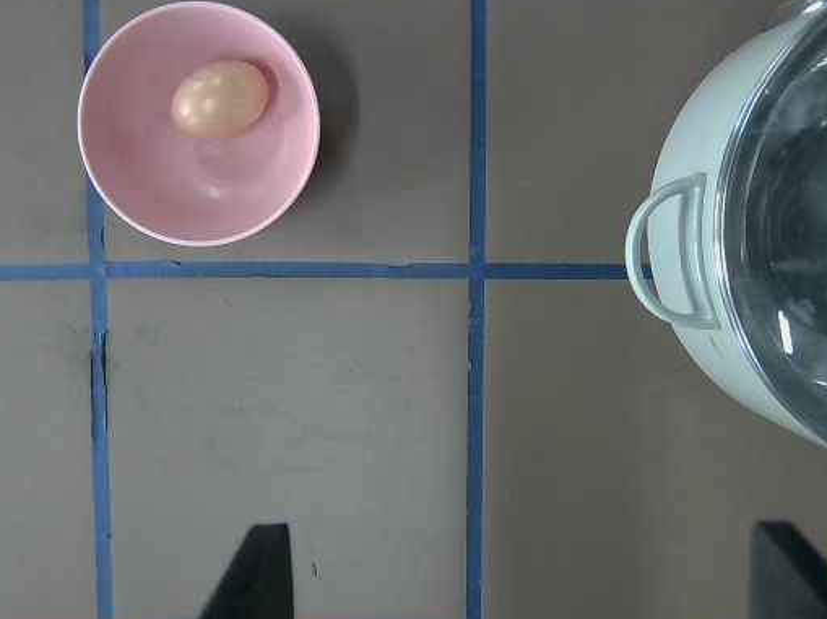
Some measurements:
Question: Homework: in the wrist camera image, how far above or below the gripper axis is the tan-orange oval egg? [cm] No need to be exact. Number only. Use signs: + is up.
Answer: 13

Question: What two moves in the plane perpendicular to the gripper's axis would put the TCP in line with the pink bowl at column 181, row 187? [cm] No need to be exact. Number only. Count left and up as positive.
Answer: 18, 8

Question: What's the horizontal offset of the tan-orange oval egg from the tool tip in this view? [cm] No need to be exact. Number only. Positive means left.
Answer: 15

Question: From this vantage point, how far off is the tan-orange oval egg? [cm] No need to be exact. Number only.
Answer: 44

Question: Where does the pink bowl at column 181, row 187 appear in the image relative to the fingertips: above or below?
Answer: above

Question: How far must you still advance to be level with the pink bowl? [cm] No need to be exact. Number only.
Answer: 31

